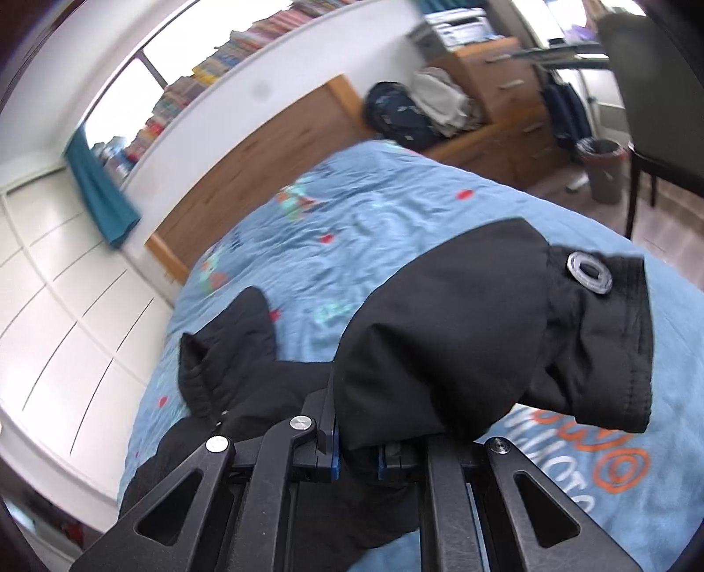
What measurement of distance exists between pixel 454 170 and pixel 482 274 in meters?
0.741

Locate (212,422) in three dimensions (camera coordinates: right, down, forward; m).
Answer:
(-0.257, 0.215, 0.391)

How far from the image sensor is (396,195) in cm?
71.9

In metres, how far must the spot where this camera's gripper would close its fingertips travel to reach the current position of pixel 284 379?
0.261

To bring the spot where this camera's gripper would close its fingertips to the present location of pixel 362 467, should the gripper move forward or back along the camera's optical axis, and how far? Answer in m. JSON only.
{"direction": "back", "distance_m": 0.057}

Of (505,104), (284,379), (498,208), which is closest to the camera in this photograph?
(284,379)

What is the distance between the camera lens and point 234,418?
0.339 metres

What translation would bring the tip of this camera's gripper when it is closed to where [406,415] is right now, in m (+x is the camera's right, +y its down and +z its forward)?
(0.011, -0.007, -0.065)

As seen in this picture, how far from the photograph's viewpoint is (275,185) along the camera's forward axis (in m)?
1.363

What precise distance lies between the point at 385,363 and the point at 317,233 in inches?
31.70

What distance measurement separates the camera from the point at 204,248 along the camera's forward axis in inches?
58.06

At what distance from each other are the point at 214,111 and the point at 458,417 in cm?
172.1

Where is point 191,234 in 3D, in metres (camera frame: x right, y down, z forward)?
(-1.036, -0.404, 1.412)

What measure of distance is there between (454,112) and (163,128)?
1.661 m

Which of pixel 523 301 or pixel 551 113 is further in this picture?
pixel 551 113

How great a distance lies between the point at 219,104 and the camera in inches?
42.44

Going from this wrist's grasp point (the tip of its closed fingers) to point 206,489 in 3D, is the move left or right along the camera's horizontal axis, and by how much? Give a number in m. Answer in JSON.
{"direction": "left", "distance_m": 0.036}

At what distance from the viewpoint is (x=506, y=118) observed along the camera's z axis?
0.995 metres

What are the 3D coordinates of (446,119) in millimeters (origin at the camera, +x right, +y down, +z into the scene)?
(438, -890, 1075)

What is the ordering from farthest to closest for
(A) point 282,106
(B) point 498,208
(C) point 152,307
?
(C) point 152,307 > (A) point 282,106 > (B) point 498,208

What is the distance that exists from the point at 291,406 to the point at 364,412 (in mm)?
273

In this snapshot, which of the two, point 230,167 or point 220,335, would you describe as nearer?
point 220,335

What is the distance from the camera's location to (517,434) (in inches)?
7.45

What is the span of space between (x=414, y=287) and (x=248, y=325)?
461 millimetres

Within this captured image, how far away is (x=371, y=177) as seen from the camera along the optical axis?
0.915 metres

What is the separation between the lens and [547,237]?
32.0 cm

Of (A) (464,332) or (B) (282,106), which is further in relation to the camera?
(B) (282,106)
